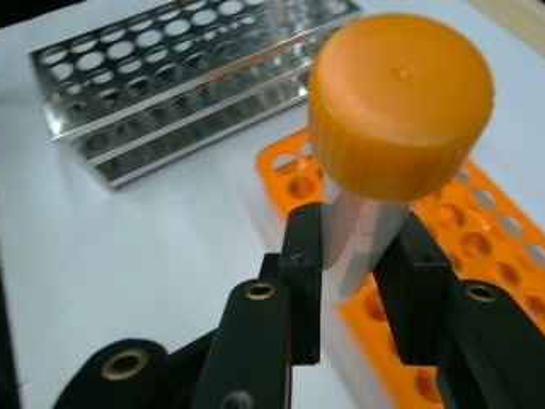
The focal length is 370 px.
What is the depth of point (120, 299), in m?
0.262
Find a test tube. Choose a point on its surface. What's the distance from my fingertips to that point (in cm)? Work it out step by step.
Where the fingertips would meet: pixel (340, 226), depth: about 11.2 cm
Test tube: pixel (402, 92), depth: about 4.4 cm
Forward = object depth - fingertip depth = 4.4 - 11.2 = -6.8 cm
Right of the fingertips: about 0.2 cm
Down from the fingertips: about -2.0 cm
Distance = sqrt(forward^2 + right^2 + down^2) = sqrt((-6.8)^2 + 0.2^2 + (-2.0)^2) = 7.1 cm
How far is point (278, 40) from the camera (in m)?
0.279
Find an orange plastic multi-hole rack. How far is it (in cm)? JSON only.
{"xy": [501, 251], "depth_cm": 21.3}
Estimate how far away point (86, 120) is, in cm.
25.0
